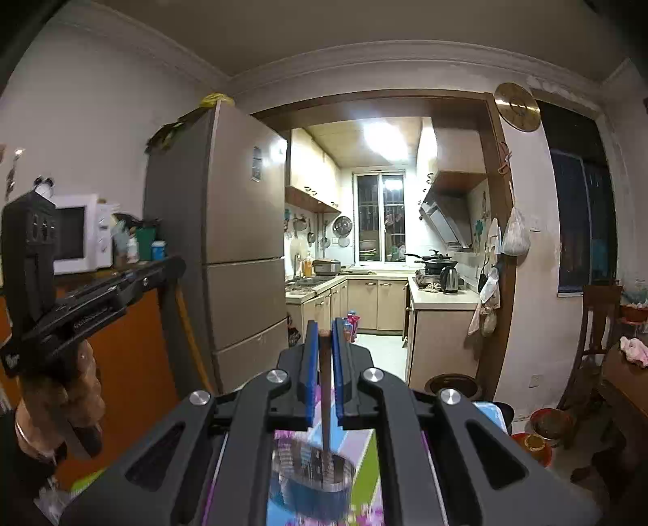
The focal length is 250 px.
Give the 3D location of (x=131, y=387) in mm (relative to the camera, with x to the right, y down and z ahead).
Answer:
(-787, 484, 682)

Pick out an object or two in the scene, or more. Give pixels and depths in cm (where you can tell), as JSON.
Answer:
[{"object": "fridge", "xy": [243, 251], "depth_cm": 105.1}, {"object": "brown chopstick", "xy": [325, 389]}, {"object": "round mesh holder", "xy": [310, 478]}]

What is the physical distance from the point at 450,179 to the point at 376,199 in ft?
6.506

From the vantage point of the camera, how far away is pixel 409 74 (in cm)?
115.9

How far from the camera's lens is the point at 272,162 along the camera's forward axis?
1.212 m

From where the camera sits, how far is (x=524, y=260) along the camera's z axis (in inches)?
42.06

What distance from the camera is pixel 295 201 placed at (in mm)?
2623

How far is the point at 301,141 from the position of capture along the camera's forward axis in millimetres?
2137

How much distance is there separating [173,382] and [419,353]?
1521mm

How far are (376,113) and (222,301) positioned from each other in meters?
1.500

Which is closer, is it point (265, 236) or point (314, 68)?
point (265, 236)

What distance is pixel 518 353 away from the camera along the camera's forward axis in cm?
109.8

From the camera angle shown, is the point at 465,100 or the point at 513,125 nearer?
the point at 513,125

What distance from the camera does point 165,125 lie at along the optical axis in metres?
0.924

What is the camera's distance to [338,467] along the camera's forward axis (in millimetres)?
272

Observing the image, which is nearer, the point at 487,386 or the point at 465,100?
the point at 465,100

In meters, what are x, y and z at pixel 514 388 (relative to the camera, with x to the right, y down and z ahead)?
(1.211, 0.778, 1.108)

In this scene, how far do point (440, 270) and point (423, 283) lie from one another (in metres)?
0.195
